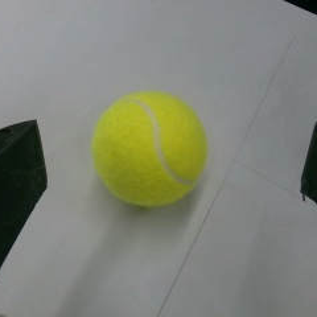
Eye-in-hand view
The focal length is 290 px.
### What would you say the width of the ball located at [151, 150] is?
Probably around 6.1 cm.

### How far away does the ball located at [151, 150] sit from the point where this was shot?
Approximately 13.9 cm.

